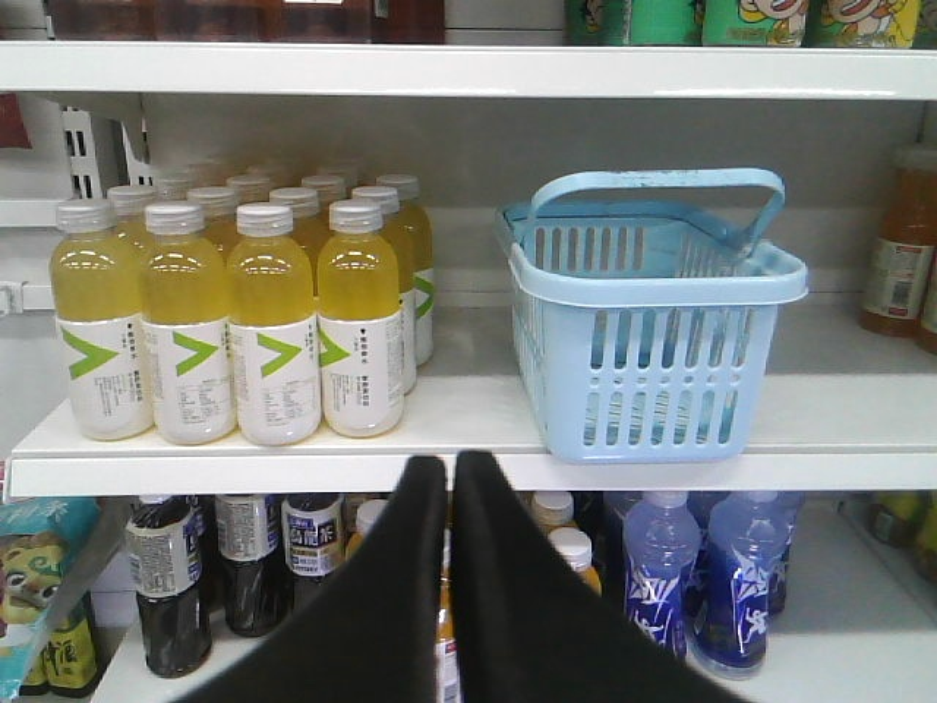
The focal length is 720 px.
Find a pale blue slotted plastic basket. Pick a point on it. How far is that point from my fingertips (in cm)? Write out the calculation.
Where the fingertips would meet: pixel (452, 503), depth ≈ 12.0 cm
Pale blue slotted plastic basket: pixel (649, 299), depth ≈ 46.9 cm
Forward = object depth - fingertip depth = 46.9 - 12.0 = 34.9 cm
Right of the fingertips ≈ 12.8 cm
Down from the fingertips ≈ -4.5 cm
Total distance = √(forward² + right² + down²) = √(34.9² + 12.8² + (-4.5)²) = 37.4 cm
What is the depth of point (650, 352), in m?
0.504
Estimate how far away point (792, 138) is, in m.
0.833
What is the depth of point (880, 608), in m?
0.822
